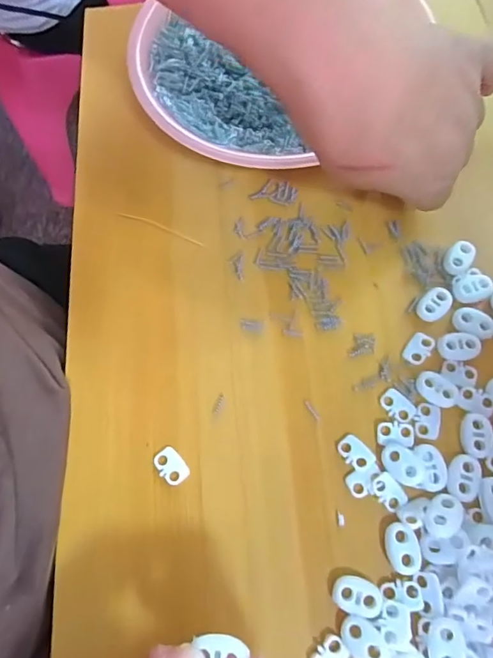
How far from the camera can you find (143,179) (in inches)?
12.12

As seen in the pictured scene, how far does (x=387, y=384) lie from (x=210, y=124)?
0.618ft

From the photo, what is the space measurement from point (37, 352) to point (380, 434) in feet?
0.61

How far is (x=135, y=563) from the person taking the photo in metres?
0.23

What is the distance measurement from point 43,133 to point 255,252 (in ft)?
2.28

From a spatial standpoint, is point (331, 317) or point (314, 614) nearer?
point (314, 614)

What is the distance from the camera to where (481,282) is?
0.877 feet

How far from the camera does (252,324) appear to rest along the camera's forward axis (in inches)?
10.50

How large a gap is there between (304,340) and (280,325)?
1.6 centimetres

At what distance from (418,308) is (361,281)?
3.6 centimetres

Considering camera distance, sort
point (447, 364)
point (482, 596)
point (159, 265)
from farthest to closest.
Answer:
1. point (159, 265)
2. point (447, 364)
3. point (482, 596)

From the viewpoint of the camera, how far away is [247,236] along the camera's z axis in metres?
0.29

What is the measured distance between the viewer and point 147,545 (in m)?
0.23

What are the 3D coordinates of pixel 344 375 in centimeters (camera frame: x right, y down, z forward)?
(5.3, 2.5, 25.6)

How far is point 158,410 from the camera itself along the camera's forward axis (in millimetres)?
252

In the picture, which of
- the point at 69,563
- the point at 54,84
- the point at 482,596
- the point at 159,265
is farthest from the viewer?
the point at 54,84

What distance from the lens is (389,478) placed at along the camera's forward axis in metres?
0.23

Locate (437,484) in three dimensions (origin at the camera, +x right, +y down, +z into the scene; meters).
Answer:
(0.093, 0.076, 0.230)

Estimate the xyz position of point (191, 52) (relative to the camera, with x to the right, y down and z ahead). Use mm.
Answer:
(-36, -180, 308)

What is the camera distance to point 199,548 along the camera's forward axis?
230mm

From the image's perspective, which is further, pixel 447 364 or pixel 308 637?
pixel 447 364

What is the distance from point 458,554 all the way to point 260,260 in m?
0.18

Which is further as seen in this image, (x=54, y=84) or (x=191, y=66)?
(x=54, y=84)
